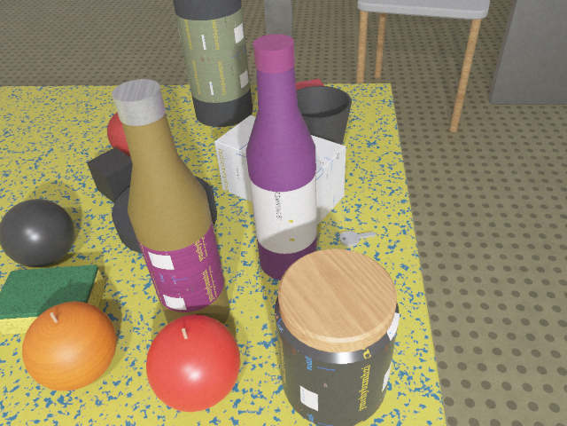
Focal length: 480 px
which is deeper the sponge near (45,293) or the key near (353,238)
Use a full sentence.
Between the sponge near (45,293) and the key near (353,238), the object deeper in the scene is the key.
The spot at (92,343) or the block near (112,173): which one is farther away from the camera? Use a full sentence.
Of the spot at (92,343) and the block near (112,173), the one with the larger depth is the block near (112,173).
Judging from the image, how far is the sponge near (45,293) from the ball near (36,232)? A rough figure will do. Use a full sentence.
Between the sponge near (45,293) and the ball near (36,232), the distance is 6 cm.
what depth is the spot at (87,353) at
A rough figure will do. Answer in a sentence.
The camera's distance to the spot at (87,353) comes out to 37 cm.
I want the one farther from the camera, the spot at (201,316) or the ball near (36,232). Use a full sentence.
Of the spot at (201,316) and the ball near (36,232), the one sitting further away is the ball near (36,232).
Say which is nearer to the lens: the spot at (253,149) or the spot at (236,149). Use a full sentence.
The spot at (253,149) and the spot at (236,149) differ in depth, and the closer of them is the spot at (253,149).
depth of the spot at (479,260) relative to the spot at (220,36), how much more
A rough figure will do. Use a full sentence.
With the spot at (220,36) set to zero depth, the spot at (479,260) sits at 75 cm.
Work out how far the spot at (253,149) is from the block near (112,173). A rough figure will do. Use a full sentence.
Going straight from the spot at (253,149) to the block near (112,173) covers 24 cm.
